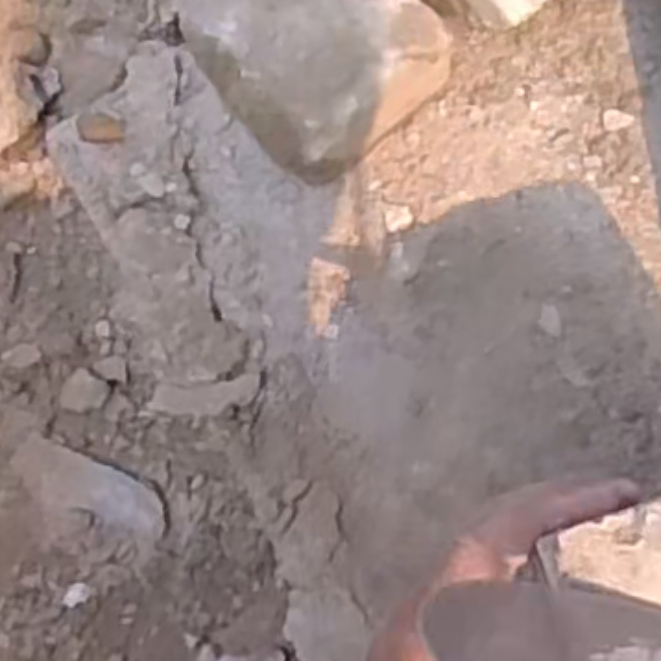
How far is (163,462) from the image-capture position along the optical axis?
0.585 metres

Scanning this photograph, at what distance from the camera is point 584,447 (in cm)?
50.1

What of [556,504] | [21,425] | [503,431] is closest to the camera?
[556,504]

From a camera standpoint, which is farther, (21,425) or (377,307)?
(21,425)

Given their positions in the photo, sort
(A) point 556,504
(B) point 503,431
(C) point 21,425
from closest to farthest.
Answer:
(A) point 556,504 < (B) point 503,431 < (C) point 21,425

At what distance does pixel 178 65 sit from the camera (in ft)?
1.842

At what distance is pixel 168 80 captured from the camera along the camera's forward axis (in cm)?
55.7

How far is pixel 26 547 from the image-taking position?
58.0cm

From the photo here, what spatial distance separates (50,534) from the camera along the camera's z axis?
57.9 cm

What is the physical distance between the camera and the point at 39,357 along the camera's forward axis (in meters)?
0.606

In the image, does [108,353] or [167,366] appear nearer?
[167,366]

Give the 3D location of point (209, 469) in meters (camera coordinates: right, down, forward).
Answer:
(-0.062, 0.071, 0.581)

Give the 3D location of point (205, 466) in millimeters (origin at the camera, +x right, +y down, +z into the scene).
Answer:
(-64, 69, 581)

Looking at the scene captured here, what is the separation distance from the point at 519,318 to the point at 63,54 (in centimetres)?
31.5

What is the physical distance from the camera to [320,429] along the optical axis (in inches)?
20.41

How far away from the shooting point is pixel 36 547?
57.9 centimetres

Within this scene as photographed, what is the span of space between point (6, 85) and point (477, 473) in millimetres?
336

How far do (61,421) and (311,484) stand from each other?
158 millimetres

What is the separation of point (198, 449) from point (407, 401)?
0.129 m

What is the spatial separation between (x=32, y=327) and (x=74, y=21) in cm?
18.1

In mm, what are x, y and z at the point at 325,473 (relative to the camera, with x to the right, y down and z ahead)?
(-2, 65, 513)

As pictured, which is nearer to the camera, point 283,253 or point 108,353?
point 283,253

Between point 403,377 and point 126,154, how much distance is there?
176 millimetres
